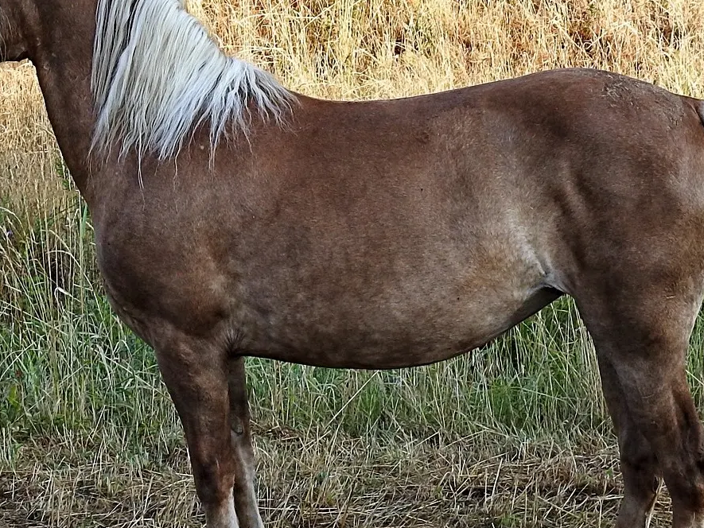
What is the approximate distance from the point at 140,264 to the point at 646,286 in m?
1.29

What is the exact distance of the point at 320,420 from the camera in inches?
189

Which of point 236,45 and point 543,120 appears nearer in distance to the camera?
point 543,120

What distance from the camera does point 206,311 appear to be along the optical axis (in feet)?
10.5

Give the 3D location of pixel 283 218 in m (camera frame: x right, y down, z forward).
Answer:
(-0.18, -0.12, 3.18)

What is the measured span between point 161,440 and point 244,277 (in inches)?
66.9

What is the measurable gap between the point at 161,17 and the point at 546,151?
110 centimetres

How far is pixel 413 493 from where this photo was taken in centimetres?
421

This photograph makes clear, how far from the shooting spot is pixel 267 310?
3202 mm

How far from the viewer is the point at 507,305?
3.12m

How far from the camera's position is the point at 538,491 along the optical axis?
4162mm

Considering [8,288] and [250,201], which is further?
[8,288]

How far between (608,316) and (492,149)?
0.51 metres

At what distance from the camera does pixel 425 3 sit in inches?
357

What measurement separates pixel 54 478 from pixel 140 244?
1456 millimetres

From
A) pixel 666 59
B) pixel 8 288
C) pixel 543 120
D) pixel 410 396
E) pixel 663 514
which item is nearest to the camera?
pixel 543 120

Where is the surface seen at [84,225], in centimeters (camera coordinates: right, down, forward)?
(-127, -18, 589)

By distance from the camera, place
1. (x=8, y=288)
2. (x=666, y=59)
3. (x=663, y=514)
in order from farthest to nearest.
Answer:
1. (x=666, y=59)
2. (x=8, y=288)
3. (x=663, y=514)

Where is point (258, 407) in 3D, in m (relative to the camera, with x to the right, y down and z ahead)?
(-0.37, 0.57, 4.96)

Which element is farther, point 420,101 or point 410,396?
point 410,396

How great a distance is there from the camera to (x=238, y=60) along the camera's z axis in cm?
341

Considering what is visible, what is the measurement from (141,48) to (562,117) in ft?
3.73

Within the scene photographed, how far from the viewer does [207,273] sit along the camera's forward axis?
3198 mm
